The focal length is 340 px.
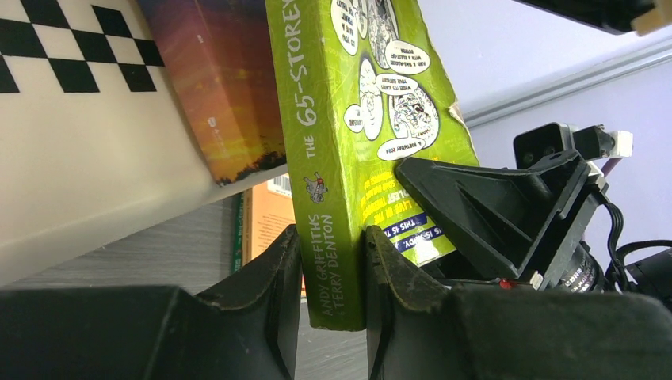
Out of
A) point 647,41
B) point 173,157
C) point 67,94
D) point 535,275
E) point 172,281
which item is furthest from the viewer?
point 647,41

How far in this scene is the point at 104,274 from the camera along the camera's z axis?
1.024ft

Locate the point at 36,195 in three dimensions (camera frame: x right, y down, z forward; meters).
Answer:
(-0.088, 0.001, 0.100)

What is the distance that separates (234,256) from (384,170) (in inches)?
12.76

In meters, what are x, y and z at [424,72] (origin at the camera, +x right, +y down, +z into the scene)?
(0.052, -0.071, 0.201)

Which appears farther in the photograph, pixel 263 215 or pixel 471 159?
pixel 263 215

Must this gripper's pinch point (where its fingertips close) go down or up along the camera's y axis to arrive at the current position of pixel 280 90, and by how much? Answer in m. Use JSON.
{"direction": "up", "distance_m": 0.054}

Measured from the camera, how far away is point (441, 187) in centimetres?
18.1

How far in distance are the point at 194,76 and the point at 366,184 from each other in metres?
0.086

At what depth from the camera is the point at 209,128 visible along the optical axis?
14.7 centimetres

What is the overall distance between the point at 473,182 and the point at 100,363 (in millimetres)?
187

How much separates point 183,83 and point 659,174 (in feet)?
2.427

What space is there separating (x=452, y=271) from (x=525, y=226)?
0.050 m

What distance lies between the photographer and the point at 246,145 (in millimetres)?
144

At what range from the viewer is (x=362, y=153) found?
0.145m

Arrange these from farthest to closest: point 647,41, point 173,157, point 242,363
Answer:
point 647,41 > point 173,157 > point 242,363

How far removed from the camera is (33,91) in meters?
0.107

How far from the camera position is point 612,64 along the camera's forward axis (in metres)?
0.609

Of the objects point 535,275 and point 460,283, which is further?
point 460,283

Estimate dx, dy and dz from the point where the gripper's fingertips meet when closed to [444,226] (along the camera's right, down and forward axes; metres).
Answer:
(0.060, 0.000, 0.030)

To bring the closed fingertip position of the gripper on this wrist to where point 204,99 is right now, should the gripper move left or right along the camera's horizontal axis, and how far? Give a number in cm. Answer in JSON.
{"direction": "left", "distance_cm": 5.3}

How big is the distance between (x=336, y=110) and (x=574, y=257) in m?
0.174

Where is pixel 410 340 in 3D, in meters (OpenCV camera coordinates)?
(0.012, 0.023, 0.054)

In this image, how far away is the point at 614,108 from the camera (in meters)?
0.618

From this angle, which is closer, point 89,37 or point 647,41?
point 89,37

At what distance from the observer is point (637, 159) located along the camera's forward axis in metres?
0.587

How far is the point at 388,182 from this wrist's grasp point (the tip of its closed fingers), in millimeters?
41
